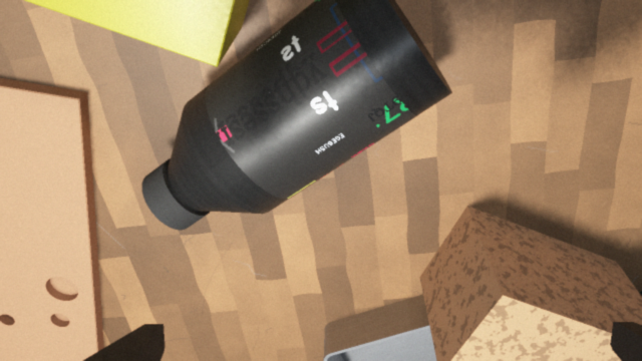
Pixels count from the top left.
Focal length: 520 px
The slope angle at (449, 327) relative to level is 90°.
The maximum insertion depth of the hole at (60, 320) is 5 mm.
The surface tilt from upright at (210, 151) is 62°.
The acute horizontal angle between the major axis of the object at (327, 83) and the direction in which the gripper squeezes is 38°.
